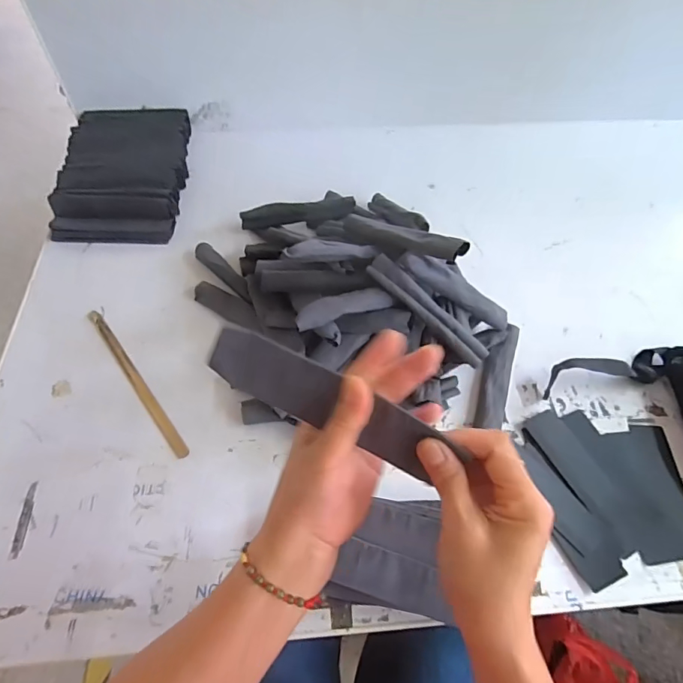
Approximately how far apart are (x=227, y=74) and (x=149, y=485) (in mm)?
745

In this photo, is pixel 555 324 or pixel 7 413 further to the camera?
pixel 555 324

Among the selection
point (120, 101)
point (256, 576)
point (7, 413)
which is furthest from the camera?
point (120, 101)

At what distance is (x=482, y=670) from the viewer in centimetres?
27.5

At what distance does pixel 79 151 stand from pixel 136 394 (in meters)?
0.502

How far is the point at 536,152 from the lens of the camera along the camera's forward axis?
896mm

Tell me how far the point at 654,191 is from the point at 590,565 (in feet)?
2.366

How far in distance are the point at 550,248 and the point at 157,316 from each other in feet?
2.124

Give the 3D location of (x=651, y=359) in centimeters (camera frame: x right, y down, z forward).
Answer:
(43.8, 2.6, 64.5)

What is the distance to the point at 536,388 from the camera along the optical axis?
0.627 metres

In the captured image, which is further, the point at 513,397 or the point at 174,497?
the point at 513,397

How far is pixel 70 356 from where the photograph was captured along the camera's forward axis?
625mm

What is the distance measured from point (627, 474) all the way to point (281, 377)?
1.576 feet

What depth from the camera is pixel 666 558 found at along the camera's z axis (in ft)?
1.685

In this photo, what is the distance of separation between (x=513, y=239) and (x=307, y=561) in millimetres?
664

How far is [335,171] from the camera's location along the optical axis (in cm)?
98.3

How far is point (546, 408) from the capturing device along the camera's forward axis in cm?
60.3

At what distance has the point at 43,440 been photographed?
1.847 feet

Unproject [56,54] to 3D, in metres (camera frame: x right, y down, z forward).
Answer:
(-0.486, -0.490, 0.781)

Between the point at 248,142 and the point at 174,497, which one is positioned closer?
the point at 174,497

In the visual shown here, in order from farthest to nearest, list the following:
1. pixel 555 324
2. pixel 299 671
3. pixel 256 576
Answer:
pixel 555 324, pixel 299 671, pixel 256 576

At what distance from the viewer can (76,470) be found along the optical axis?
545 mm

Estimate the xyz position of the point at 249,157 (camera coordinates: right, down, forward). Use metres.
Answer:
(-0.191, -0.382, 0.952)
